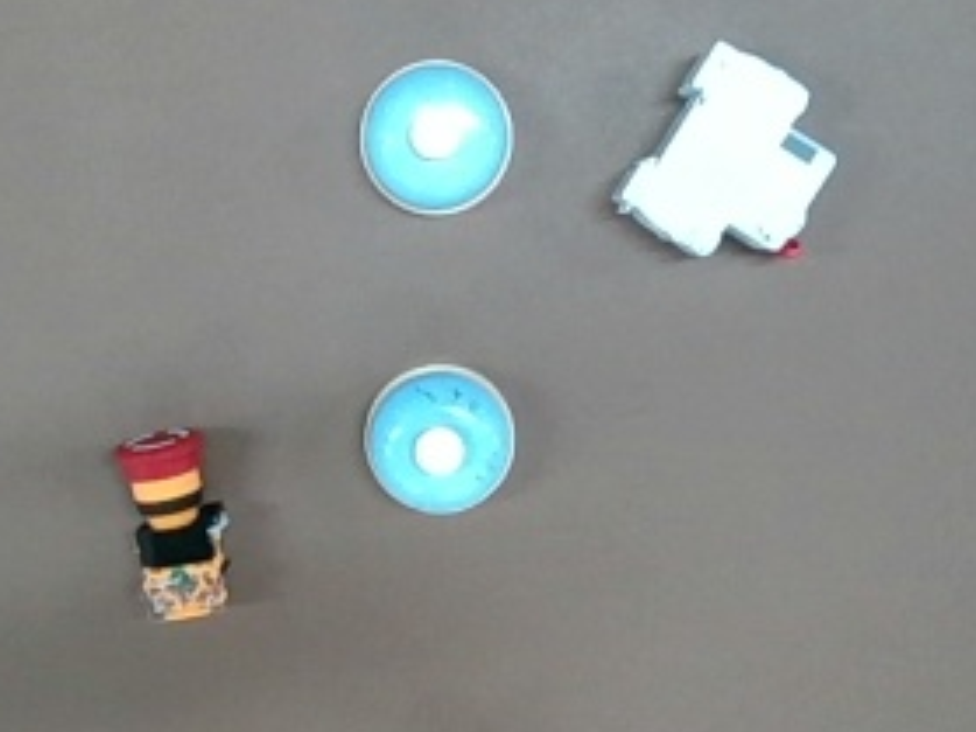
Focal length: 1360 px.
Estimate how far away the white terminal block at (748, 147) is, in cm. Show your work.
Real size ~ 8.1 cm
Edges: (682, 251), (794, 77)
Size in pixels = sqrt((794 - 682)**2 + (251 - 77)**2) = 207 px
Depth = focal length * real size / size in pixels = 1360 * 8.1 / 207 = 53.2 cm
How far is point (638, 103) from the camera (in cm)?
57.2
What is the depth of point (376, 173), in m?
0.575
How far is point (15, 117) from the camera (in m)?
0.582
